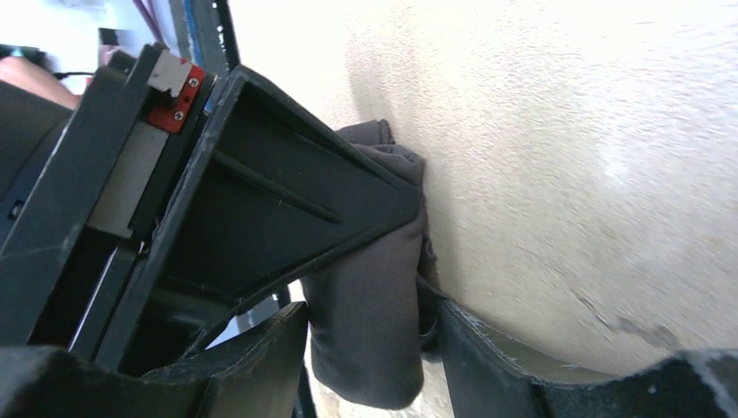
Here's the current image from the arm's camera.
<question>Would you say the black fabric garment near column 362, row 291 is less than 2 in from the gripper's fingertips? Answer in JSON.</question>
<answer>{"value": true}</answer>
